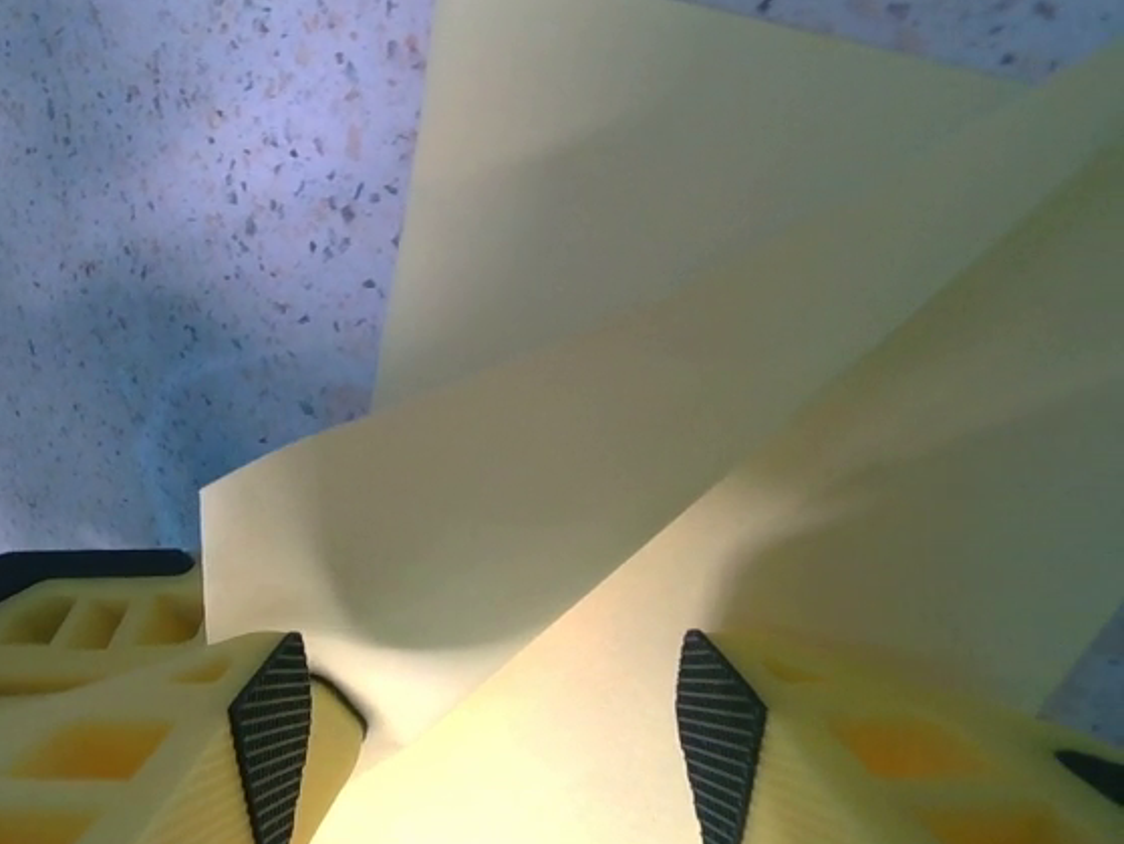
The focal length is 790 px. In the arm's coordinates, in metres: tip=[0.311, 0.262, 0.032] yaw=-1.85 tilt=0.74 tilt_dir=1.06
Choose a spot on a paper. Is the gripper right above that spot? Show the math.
Paper: at (615, 137)
Where the gripper would land: (514, 656)
Error right in the image ≈ 0.000 m
Error up in the image ≈ 0.059 m
Image right, in the arm's axes = (cos(yaw), sin(yaw)) = (cos(-1.85), sin(-1.85)) = (-0.276, -0.961)
Image up, in the arm's axes = (-sin(yaw), cos(yaw)) = (0.961, -0.276)
Move = error right × image right + error up × image up = 0.000 × (-0.276, -0.961) + 0.059 × (0.961, -0.276) = (0.057, -0.016) m
New position = tip + move = (0.311, 0.262) + (0.057, -0.016) = (0.368, 0.246) m
Length of the move = √(0.057² + (-0.016)²) = 0.059 m
Lined up (within 0.02 m)? 0.059 ≥ 0.02, so no
